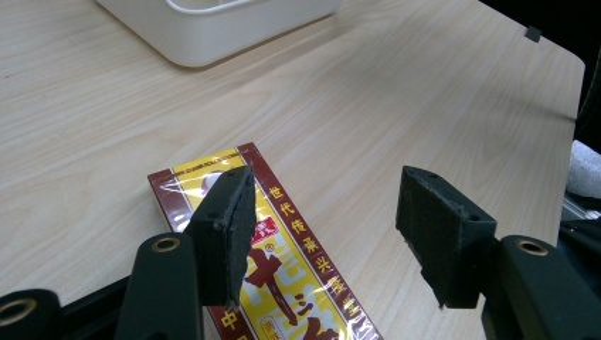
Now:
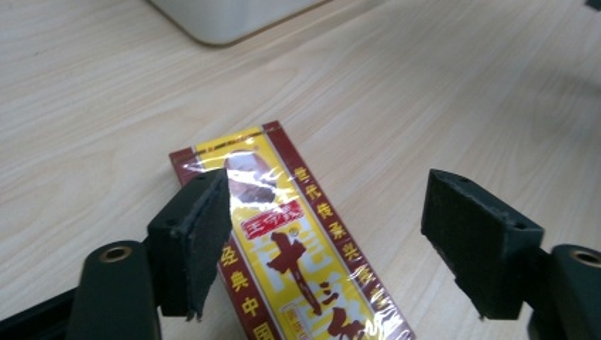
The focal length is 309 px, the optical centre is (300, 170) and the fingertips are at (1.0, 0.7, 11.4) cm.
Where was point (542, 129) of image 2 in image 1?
[492, 147]
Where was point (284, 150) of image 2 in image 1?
[258, 170]
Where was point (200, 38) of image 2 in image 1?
[177, 62]
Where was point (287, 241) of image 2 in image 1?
[264, 257]
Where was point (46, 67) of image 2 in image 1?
[17, 90]
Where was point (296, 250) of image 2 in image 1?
[273, 264]
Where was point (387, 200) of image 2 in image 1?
[356, 215]
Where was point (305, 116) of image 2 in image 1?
[278, 138]
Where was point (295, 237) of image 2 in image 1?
[271, 252]
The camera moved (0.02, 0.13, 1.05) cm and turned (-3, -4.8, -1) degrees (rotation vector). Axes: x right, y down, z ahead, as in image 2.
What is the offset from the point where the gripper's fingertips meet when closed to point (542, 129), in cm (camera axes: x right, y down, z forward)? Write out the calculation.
Same point in image 1: (492, 147)
Lens distortion: small
With the camera's turn undone = (492, 147) rotated by (3, 4.8, 1) degrees = (532, 133)
Shift in x = 532 - 542 = -10 px
Pixels from centre = 532 - 300 = 232 px
Depth = (focal length * move right - pixels from centre * move ahead) / shift = (309 * 0.02 - 232 * 1.05) / (-10) = (6.18 - 243.6) / (-10) = -237.42 / (-10) = 23.7 cm
Right of the camera ≈ 18.7 cm
Down from the camera ≈ -3.2 cm
Offset = (right, down, depth) - fingertips = (18.7, -3.2, 23.7) - (1.0, 0.7, 11.4) = (17.7, -3.9, 12.3) cm
Would closing now pinch that exact spot? no
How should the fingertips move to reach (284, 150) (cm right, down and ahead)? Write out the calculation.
Same point in image 1: (258, 170)
Lens distortion: small
With the camera's turn undone = (258, 170) rotated by (3, 4.8, 1) degrees = (284, 153)
Shift in y = 153 - 150 = 3 px, too small to triangulate
Depth ≈ 15.9 cm
Right of the camera = (x - centre x) * depth / focal length = (284 - 300) * 15.9 / 309 = -0.8 cm
Down from the camera = (y - centre y) * depth / focal length = (150 - 170) * 15.9 / 309 = -1.0 cm
Offset = (right, down, depth) - fingertips = (-0.8, -1.0, 15.9) - (1.0, 0.7, 11.4) = (-1.8, -1.7, 4.5) cm
Would closing now pinch that exact spot? no
